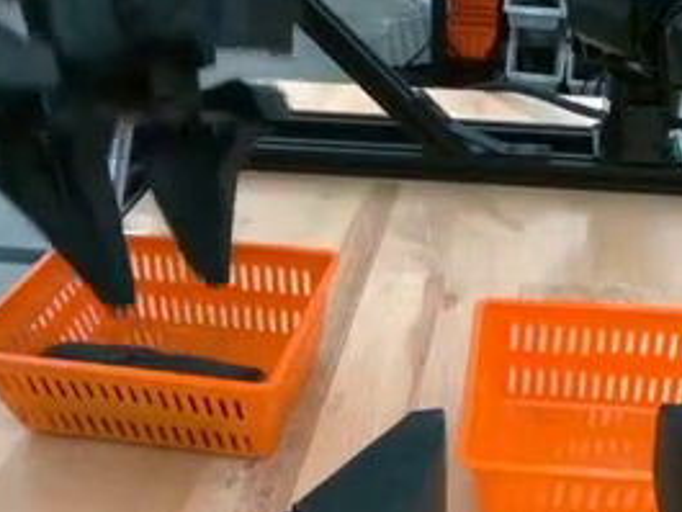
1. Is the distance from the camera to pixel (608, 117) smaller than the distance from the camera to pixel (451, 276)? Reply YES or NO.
NO.
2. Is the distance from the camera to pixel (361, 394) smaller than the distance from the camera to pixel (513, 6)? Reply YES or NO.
YES.
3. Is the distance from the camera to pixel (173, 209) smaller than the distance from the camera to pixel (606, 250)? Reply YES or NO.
YES.
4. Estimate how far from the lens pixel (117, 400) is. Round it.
15 in.
